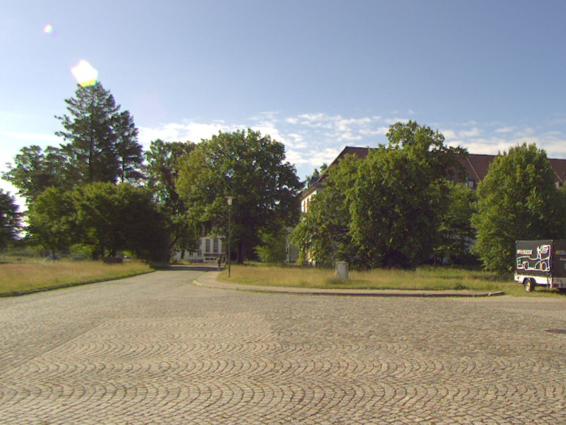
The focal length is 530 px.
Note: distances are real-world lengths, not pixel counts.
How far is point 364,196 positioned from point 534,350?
35551 mm

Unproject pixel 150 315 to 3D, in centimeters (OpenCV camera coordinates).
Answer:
(-319, 243, 1307)

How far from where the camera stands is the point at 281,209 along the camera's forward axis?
68547mm

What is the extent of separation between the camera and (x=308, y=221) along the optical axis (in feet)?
142

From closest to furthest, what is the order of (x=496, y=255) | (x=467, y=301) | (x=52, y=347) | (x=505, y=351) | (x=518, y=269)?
1. (x=505, y=351)
2. (x=52, y=347)
3. (x=467, y=301)
4. (x=518, y=269)
5. (x=496, y=255)

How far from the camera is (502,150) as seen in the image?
5155 centimetres

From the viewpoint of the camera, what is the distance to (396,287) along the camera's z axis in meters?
23.0

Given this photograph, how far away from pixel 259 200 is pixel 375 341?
59.5m

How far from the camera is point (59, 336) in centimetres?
975

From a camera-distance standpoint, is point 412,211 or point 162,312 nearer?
point 162,312

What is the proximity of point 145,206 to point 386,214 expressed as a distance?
1553 inches

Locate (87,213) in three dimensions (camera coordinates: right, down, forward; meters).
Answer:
(-24.39, 0.26, 69.11)

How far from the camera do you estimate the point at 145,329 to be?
34.8 ft

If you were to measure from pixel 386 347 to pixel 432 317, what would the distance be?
4361 millimetres

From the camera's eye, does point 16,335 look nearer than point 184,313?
Yes

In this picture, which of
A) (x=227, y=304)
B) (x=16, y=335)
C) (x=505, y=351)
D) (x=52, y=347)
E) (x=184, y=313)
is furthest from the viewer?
(x=227, y=304)

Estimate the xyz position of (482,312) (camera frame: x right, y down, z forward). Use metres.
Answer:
(5.37, 2.56, 13.58)

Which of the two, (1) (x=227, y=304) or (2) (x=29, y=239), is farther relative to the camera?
(2) (x=29, y=239)

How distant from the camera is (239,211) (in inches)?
2756

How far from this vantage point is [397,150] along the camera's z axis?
42728 millimetres

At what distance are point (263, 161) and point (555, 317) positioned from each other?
60859 millimetres

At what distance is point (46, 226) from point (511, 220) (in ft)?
195

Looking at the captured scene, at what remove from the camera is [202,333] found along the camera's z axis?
9.93 metres
